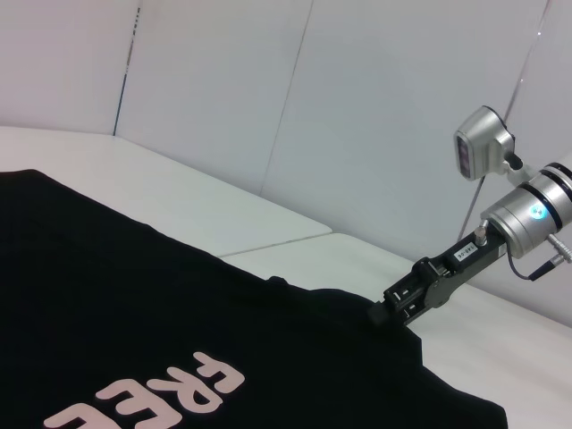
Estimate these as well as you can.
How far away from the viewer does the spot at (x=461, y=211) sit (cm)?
roughly 86.8 cm
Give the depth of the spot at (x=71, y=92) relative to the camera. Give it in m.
roughly 1.053 m
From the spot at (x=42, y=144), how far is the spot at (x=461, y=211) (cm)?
roughly 69.9 cm
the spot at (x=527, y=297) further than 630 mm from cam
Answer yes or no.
yes
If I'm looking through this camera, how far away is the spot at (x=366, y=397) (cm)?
roughly 43.7 cm
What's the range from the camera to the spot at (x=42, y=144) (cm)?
roughly 92.5 cm
